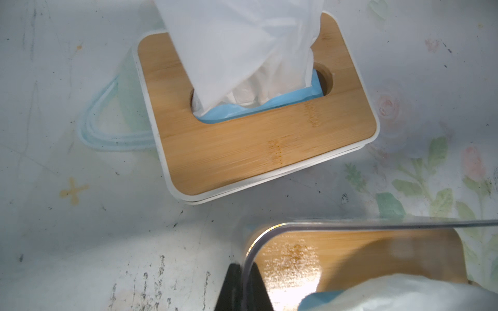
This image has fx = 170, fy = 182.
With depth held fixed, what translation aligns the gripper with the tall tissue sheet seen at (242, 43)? Just 0 mm to the left and 96 mm up.
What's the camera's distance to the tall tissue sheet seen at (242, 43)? 61 mm from the camera.
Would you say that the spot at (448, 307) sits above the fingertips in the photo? No.
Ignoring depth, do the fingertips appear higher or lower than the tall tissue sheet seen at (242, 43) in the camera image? In the camera image, the fingertips appear lower than the tall tissue sheet seen at (242, 43).
